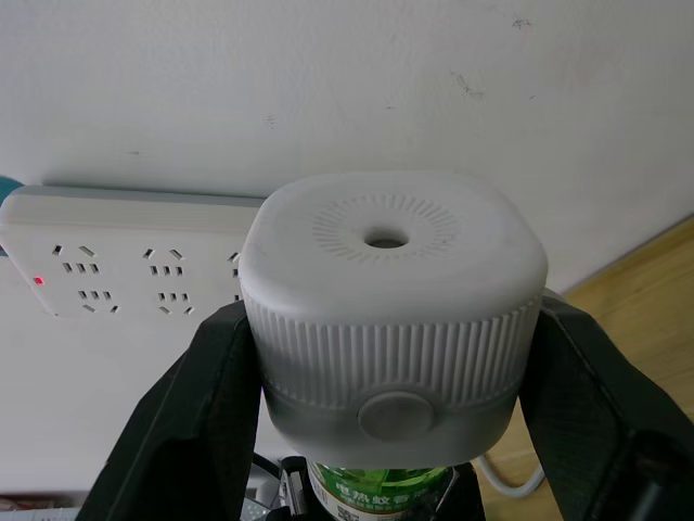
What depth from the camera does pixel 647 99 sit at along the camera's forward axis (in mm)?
191

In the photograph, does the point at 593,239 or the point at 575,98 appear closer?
the point at 575,98

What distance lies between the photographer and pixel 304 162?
20.4 cm

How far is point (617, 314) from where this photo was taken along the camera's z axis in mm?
294

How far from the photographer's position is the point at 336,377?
70 millimetres

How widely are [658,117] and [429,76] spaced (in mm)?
119

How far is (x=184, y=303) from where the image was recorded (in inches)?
9.43

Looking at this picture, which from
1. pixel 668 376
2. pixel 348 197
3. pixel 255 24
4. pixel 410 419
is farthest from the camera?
pixel 668 376

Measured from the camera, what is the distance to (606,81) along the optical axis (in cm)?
18.2

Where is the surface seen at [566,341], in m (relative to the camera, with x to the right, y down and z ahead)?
(0.037, 0.014, 0.072)

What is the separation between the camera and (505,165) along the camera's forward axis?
8.51 inches

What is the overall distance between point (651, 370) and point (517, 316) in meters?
0.26

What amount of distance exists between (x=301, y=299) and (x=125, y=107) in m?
0.15

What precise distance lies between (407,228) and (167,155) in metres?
0.15

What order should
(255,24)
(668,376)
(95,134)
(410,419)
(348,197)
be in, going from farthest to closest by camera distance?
(668,376), (95,134), (255,24), (348,197), (410,419)

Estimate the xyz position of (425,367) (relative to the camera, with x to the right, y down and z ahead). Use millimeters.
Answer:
(13, 17, 69)

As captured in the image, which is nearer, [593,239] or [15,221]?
[15,221]

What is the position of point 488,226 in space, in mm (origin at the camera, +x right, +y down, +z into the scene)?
(27, -7, 81)

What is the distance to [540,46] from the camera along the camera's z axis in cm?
16.5

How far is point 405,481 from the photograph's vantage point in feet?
0.31

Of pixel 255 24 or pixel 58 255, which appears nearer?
pixel 255 24

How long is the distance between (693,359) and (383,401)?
266 mm

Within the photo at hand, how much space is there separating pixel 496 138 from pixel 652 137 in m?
0.08
